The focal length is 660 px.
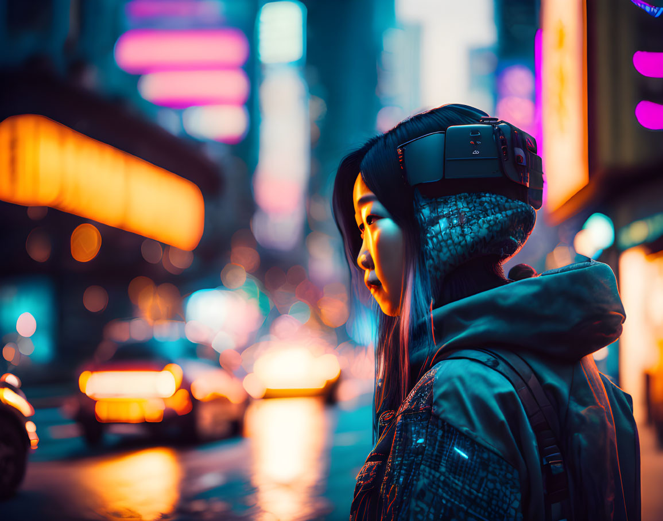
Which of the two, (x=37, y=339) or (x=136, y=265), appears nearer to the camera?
(x=37, y=339)

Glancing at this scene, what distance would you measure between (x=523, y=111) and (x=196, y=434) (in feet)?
61.9

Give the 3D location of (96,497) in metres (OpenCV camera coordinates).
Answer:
(-2.14, 2.16, 6.00)

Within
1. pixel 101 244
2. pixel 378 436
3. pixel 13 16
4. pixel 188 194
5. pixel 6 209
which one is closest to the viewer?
pixel 378 436

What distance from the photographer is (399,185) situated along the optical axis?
1591mm

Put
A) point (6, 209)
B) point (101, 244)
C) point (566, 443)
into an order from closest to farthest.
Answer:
point (566, 443)
point (6, 209)
point (101, 244)

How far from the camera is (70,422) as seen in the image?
12.7 meters

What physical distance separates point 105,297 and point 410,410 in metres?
30.3

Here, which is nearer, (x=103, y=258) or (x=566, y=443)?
(x=566, y=443)

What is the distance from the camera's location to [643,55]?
2.18 m

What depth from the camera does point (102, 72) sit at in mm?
32062

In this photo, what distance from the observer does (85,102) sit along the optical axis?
93.3 feet

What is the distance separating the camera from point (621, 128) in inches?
97.8

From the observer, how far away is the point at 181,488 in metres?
6.62

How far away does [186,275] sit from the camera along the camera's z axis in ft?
135

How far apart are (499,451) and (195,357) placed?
32.9ft

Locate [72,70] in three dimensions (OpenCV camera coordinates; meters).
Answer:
(-10.72, -7.88, 27.20)

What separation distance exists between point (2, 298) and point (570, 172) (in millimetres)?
23157

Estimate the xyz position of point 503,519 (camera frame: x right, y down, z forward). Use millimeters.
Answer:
(319, 481, 1220)

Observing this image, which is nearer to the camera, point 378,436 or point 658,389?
point 378,436

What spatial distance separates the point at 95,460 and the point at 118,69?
1246 inches

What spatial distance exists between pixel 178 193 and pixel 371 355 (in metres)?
41.0

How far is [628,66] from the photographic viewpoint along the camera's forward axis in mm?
2238
